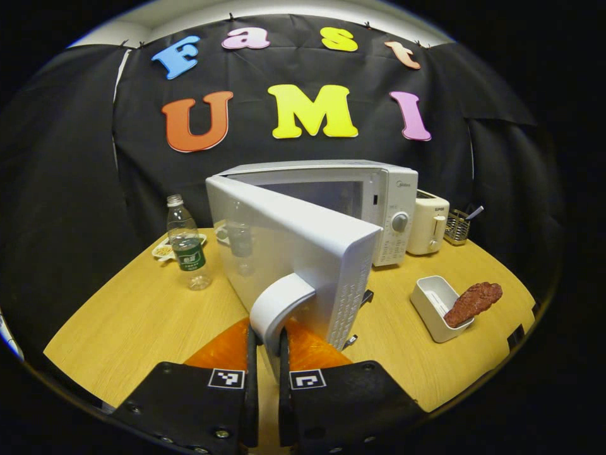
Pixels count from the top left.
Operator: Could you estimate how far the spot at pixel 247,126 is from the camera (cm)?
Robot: 65 centimetres
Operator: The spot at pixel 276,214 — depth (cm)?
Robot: 13 centimetres
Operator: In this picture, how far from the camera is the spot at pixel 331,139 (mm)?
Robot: 718 millimetres
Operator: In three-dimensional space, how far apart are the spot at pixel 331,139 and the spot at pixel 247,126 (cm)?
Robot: 33 centimetres
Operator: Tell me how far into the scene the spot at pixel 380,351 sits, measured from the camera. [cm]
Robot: 22 centimetres
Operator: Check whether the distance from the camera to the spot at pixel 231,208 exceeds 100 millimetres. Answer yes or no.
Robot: Yes
